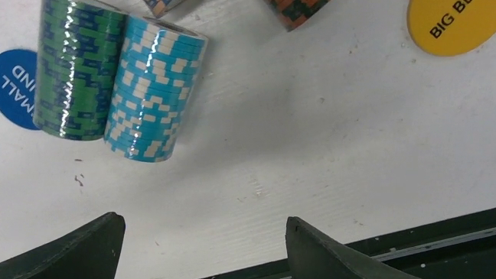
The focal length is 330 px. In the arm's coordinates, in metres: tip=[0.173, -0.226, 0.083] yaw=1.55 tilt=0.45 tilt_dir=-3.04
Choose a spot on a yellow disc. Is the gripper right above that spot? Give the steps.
Yellow disc: pixel (453, 23)
Spot straight below the gripper: (213, 162)
Gap right in the picture ≈ 0.123 m
Gap up in the picture ≈ 0.084 m
Picture right, in the arm's axes = (cos(yaw), sin(yaw)) = (cos(1.55), sin(1.55)) = (0.021, 1.000)
Picture up, in the arm's axes = (-sin(yaw), cos(yaw)) = (-1.000, 0.021)
Move = gap right · picture right + gap up · picture up = 0.123 · (0.021, 1.000) + 0.084 · (-1.000, 0.021) = (-0.081, 0.125) m
Target = tip + move = (0.173, -0.226) + (-0.081, 0.125) = (0.092, -0.101) m
Distance to move = √((-0.081)² + 0.125²) = 0.149 m
Lined up (within 0.02 m)? 0.149 ≥ 0.02, so no
